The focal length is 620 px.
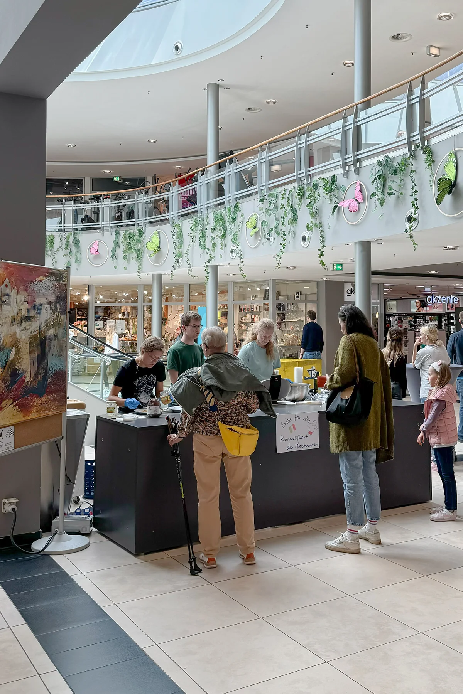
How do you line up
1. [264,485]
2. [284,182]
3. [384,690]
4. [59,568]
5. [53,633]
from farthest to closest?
[284,182]
[264,485]
[59,568]
[53,633]
[384,690]

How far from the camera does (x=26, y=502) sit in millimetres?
4746

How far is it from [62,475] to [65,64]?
287cm

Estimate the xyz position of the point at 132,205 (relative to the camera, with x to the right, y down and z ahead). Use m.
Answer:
(-2.43, -3.48, 15.30)

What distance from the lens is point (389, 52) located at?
1224cm

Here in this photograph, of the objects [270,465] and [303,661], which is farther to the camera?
[270,465]

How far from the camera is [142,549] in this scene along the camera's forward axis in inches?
174

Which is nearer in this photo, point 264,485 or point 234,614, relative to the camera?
point 234,614

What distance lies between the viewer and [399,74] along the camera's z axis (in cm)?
1346

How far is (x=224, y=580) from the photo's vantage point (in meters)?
4.01

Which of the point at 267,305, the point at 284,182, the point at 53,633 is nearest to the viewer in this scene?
the point at 53,633

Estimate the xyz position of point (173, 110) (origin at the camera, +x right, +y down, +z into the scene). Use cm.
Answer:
(-147, -598, 1571)

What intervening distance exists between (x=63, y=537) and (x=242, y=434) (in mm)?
1637

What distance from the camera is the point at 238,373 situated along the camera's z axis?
13.8 ft

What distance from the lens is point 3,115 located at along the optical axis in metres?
4.63

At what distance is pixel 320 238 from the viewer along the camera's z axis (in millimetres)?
9688

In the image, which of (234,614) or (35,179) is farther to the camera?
(35,179)

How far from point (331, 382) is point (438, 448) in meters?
1.44

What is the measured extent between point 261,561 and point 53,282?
8.11 ft

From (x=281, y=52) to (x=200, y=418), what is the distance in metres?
10.1

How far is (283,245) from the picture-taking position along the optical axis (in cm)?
1045

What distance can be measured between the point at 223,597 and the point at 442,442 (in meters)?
2.48

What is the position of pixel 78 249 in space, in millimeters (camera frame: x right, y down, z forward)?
(-3982, -2546, 16219)
